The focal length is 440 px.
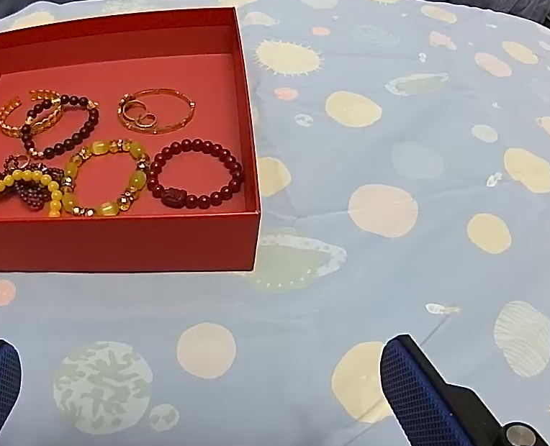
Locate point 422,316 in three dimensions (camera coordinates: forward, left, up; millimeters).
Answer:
(239, -85, -52)

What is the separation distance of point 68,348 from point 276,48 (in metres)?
0.329

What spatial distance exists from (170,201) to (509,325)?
0.222 m

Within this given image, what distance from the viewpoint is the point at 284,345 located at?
22.4cm

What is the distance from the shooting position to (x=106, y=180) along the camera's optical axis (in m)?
0.287

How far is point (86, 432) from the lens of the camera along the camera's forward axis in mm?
184

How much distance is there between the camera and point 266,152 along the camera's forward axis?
314 mm

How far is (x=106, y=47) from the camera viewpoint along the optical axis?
37.2 centimetres

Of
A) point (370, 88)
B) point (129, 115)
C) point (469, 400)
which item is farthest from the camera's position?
point (370, 88)

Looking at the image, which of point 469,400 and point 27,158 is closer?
point 469,400

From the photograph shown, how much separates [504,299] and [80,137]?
1.036 feet

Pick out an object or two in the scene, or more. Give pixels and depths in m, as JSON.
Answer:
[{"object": "red open box", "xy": [68, 249], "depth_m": 0.220}]

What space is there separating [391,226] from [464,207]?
6.2 cm

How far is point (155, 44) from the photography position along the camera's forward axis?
0.379 meters

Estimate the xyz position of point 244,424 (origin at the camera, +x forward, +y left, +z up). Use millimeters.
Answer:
(196, 12, -95)

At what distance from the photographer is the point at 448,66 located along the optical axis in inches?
16.47

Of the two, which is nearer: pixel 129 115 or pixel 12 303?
pixel 12 303

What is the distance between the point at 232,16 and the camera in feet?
1.202
